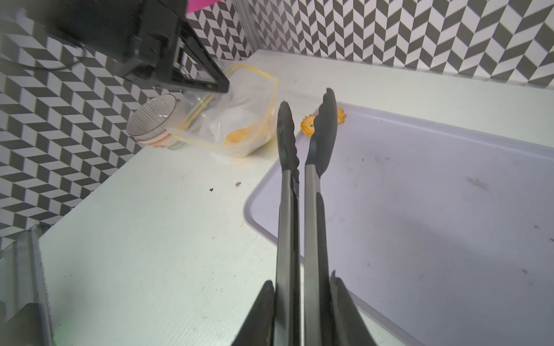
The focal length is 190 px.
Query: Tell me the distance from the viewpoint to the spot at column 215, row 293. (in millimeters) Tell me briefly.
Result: 254 mm or so.
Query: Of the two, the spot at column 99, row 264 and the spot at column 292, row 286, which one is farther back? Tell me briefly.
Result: The spot at column 99, row 264 lies farther out.
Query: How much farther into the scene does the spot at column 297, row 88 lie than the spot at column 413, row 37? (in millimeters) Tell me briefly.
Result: 100 mm more distance.
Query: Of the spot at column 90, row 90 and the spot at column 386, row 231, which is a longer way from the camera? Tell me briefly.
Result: The spot at column 90, row 90 is the farther one.
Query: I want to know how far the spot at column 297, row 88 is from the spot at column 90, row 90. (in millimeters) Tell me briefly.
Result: Roughly 466 mm.
